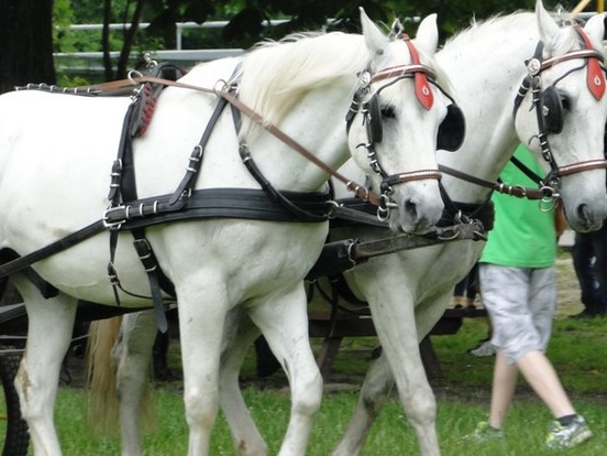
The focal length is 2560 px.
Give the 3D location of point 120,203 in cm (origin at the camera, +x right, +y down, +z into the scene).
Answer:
(-69, -9, 963)

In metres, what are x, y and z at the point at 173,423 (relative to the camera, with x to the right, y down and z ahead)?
(-0.71, 1.07, 13.97)

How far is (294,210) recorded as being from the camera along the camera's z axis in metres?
9.23

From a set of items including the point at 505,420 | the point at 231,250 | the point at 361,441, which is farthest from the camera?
the point at 505,420

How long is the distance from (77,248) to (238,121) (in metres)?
0.99

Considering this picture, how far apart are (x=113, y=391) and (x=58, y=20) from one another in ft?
52.0

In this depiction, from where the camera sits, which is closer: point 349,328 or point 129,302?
point 129,302

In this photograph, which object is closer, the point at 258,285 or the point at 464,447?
the point at 258,285

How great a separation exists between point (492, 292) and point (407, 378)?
8.36 ft

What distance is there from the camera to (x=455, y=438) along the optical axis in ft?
42.7

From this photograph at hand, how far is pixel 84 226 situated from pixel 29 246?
0.47m

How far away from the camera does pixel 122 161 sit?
31.8 ft

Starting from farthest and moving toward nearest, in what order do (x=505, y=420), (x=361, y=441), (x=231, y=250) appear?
1. (x=505, y=420)
2. (x=361, y=441)
3. (x=231, y=250)

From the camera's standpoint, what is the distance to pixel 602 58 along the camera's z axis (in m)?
10.5

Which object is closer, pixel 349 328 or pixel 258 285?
pixel 258 285

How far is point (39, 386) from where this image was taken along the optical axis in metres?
10.7

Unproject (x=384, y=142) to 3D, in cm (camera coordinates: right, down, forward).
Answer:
(28, -30, 886)

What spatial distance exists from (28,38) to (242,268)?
884cm

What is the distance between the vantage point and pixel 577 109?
1019 centimetres

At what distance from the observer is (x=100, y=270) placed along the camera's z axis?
996cm

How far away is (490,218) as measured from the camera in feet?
36.4

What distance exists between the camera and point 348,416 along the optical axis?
14439 mm

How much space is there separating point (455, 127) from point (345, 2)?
859 centimetres
